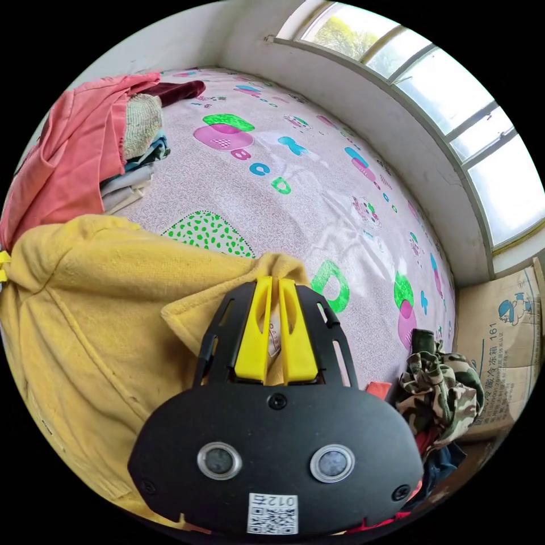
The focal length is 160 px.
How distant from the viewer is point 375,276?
35.1 centimetres

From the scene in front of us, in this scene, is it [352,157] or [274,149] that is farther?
[352,157]

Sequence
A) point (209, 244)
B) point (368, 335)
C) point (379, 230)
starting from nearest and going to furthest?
point (209, 244) < point (368, 335) < point (379, 230)

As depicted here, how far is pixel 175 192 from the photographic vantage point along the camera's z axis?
0.22 meters

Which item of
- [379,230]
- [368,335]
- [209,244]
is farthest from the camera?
[379,230]

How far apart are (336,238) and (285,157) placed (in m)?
0.26

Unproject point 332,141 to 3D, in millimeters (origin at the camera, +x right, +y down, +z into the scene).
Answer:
(266, -606, 524)

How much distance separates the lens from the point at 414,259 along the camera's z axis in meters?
0.50

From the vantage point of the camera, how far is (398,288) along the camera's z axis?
388 mm

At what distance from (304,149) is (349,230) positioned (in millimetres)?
305

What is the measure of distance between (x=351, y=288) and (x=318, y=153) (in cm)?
45.2

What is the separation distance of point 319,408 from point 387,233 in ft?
1.89

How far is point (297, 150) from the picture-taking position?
383 mm

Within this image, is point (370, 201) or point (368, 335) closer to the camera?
point (368, 335)

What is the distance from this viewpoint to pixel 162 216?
0.21m

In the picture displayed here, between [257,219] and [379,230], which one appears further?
[379,230]

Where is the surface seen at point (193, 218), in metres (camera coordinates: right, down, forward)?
(-0.127, -0.093, 0.224)

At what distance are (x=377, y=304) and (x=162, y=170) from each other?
548 millimetres

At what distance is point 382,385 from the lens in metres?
0.25

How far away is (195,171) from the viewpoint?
247 millimetres

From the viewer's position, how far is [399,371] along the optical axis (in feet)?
1.04

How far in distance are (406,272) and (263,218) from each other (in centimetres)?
51.2

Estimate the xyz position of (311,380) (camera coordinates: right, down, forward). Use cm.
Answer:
(1.6, 4.3, 5.8)
